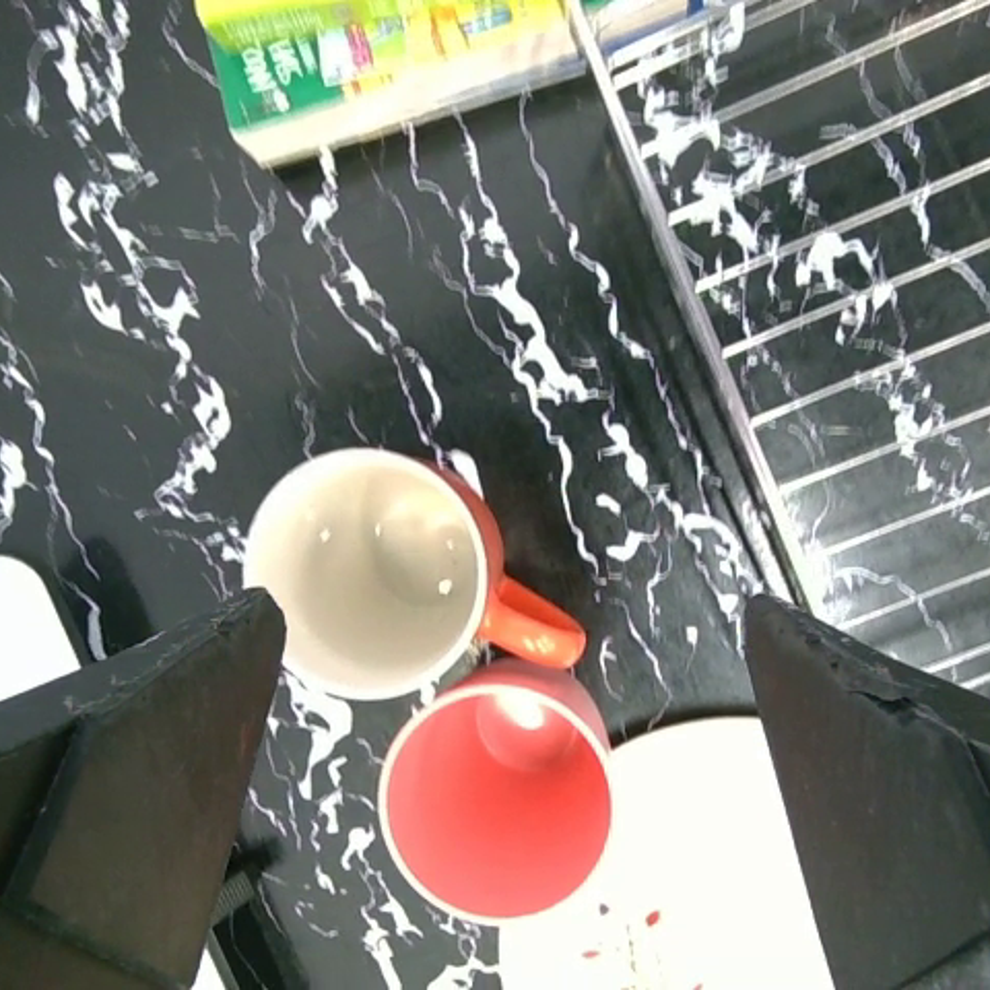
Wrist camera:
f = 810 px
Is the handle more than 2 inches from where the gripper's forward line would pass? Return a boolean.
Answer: True
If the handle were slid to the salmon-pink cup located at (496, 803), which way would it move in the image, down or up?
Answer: down
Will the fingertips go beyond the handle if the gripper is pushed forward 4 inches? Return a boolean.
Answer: True
